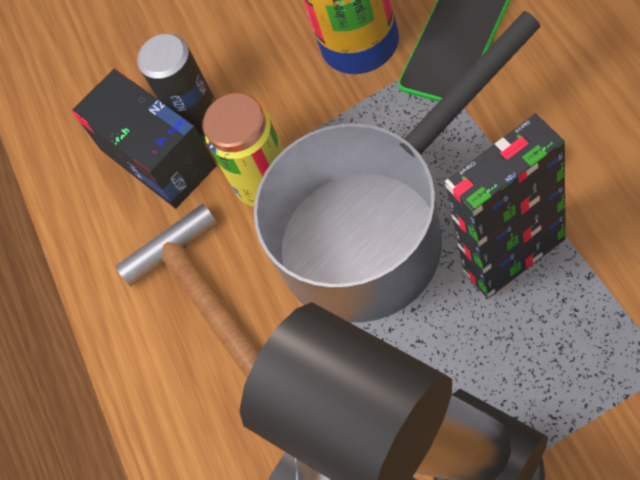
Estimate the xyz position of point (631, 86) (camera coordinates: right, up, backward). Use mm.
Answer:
(317, 156, -1130)

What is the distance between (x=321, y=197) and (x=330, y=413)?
2.082 feet

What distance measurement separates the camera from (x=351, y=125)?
106.3cm

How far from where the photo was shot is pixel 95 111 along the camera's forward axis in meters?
1.147

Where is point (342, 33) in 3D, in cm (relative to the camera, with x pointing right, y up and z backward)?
(2.3, 21.1, -113.8)

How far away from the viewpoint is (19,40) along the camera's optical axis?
51.97 inches

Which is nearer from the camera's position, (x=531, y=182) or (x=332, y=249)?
(x=531, y=182)

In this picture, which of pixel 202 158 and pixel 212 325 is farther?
pixel 202 158

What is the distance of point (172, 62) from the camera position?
109.0 centimetres

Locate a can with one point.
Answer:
(176, 78)

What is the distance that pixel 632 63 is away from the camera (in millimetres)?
1141

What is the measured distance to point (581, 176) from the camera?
109.8 cm

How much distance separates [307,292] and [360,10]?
0.962 feet

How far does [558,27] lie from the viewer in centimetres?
117.8

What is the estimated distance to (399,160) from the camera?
1088 millimetres

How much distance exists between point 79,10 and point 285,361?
89.8 centimetres

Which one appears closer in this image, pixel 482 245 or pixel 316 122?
pixel 482 245

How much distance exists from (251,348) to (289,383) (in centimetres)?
54.0

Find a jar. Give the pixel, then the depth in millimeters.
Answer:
[241, 142], 1041 millimeters
